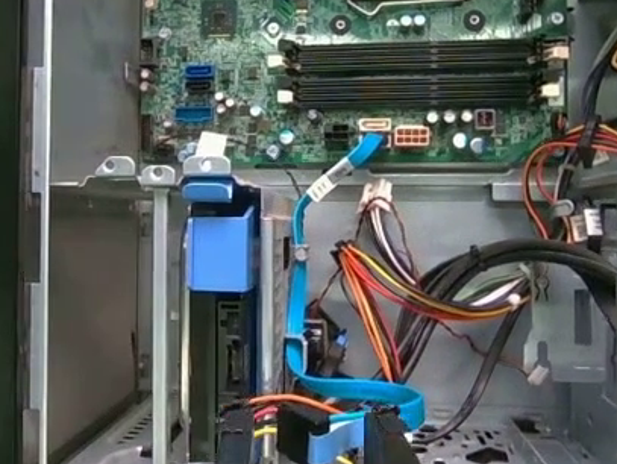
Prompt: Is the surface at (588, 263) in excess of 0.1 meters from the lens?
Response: yes

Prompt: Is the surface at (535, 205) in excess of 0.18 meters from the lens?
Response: yes

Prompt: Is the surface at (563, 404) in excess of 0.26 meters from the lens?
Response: yes

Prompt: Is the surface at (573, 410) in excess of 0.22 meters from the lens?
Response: yes

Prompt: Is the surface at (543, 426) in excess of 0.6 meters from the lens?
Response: no

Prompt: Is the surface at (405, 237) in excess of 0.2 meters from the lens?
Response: yes

